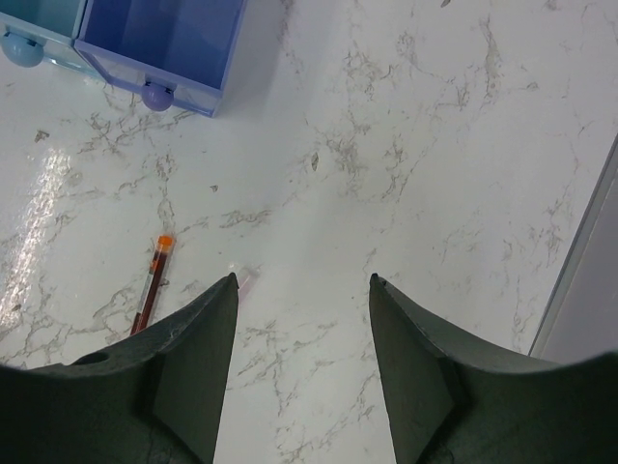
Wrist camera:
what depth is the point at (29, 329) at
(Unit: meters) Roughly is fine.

about 0.27 meters

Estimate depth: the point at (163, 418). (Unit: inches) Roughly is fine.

about 3 inches

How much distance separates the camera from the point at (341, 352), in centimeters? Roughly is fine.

about 33 centimeters

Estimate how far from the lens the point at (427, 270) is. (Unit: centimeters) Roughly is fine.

about 34 centimeters

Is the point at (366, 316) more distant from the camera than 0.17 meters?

yes

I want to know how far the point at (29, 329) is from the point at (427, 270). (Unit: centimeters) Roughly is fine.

about 32 centimeters

